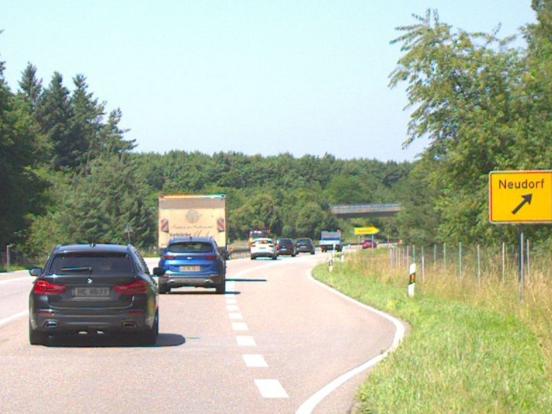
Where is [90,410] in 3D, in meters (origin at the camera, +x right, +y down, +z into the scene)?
(-1.65, 1.81, 21.53)

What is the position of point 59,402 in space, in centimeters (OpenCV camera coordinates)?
(-200, 180, 2239)

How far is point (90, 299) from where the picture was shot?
33941 millimetres

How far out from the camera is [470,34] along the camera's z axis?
7292 centimetres

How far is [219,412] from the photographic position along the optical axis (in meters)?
21.6

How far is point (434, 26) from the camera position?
7407 cm

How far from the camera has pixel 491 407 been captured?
19708 mm

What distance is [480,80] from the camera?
73107mm

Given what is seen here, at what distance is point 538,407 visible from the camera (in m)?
20.7

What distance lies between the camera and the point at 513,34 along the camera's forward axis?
2844 inches

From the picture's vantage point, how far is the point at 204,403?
893 inches
